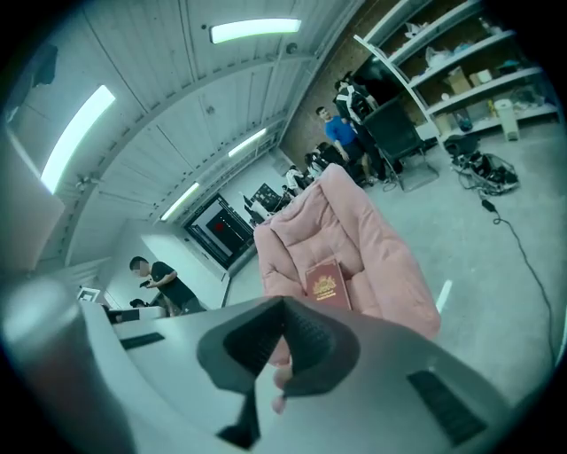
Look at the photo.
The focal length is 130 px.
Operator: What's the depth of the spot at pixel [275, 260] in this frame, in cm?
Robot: 72 centimeters.
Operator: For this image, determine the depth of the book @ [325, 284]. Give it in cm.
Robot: 53 centimeters.
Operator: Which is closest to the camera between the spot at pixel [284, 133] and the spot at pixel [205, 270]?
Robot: The spot at pixel [205, 270].
